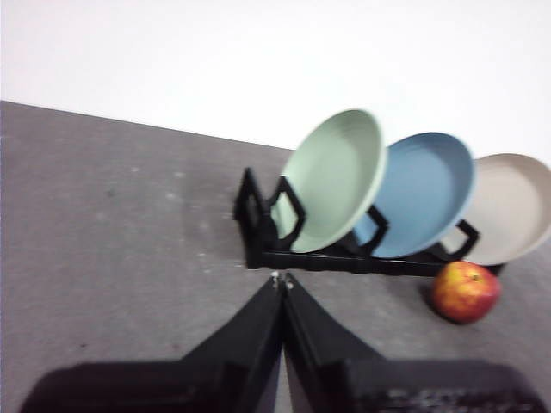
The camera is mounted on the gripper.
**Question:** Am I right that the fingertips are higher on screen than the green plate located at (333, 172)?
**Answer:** No.

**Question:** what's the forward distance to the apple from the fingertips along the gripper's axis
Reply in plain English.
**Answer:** I'd say 287 millimeters.

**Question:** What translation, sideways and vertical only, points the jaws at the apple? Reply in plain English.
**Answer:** About 218 millimeters right and 181 millimeters down.

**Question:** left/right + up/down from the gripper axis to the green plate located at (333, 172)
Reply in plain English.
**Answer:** Move 70 millimeters right and 69 millimeters down.

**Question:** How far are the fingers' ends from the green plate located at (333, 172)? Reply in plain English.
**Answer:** Estimated at 407 millimeters.

